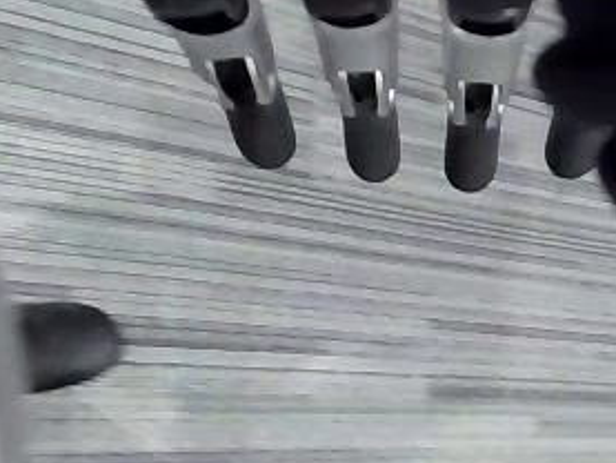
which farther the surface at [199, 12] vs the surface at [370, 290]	The surface at [370, 290]
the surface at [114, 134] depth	57.8 centimetres
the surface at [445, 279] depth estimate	63.4 centimetres
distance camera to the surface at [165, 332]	56.4 centimetres
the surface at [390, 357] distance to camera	60.7 centimetres
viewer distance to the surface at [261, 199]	60.2 centimetres
